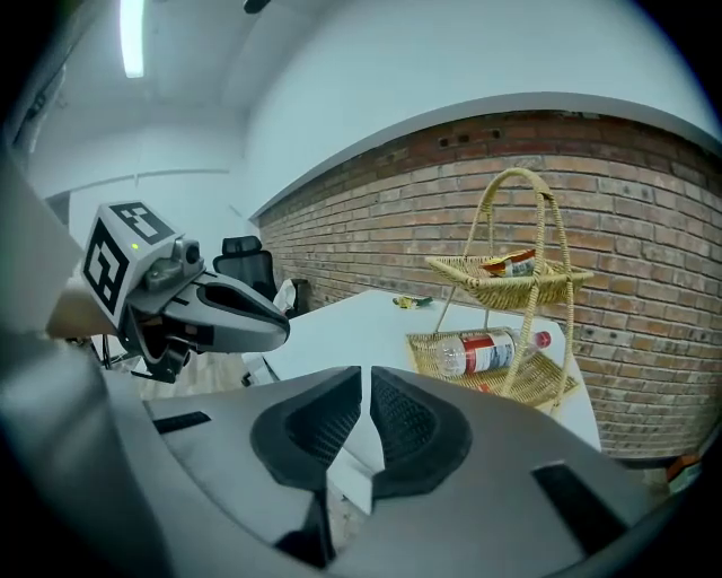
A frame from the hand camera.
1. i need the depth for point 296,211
Its depth is about 49.2 inches.
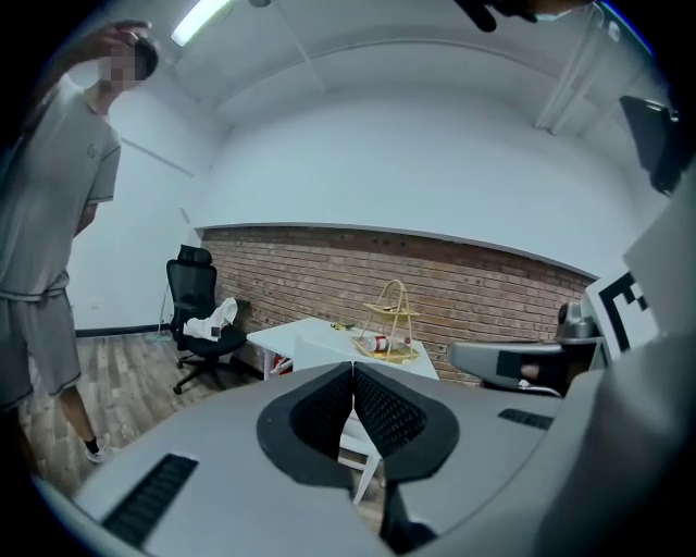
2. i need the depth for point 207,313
Its depth is about 46.4 inches.
